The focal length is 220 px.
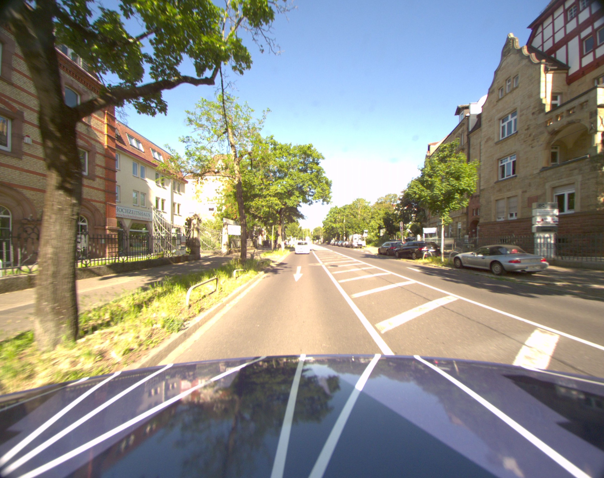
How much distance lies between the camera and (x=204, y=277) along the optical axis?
27.0ft

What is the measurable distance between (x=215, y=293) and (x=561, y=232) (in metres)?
21.5

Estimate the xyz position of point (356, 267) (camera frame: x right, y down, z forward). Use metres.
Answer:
(3.48, 1.86, 14.08)

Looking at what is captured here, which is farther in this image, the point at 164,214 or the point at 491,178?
the point at 164,214

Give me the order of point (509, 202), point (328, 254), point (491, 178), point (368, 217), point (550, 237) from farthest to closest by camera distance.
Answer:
point (368, 217) → point (328, 254) → point (491, 178) → point (509, 202) → point (550, 237)

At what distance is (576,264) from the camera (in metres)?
11.9

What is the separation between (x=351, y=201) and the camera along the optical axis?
67784 mm

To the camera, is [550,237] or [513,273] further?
[550,237]

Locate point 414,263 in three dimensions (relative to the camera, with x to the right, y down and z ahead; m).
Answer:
(8.90, 1.94, 17.34)

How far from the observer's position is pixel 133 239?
358 inches

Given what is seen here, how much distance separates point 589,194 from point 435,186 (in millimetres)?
9575

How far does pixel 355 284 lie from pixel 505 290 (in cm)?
553

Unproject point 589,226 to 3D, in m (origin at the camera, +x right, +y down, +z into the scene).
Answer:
(17.15, -0.72, 13.09)

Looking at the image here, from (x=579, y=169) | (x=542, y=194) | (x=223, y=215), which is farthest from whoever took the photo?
(x=223, y=215)

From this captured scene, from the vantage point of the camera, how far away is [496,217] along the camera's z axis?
64.8ft

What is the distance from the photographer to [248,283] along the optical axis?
319 inches

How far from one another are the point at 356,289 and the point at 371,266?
7868mm

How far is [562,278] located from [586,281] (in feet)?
2.37

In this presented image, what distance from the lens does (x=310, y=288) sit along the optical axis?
811 centimetres

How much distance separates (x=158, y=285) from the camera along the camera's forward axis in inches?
279

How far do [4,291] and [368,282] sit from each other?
10.4m

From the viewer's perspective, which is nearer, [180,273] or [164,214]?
[180,273]

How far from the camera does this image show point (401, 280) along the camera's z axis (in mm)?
9796
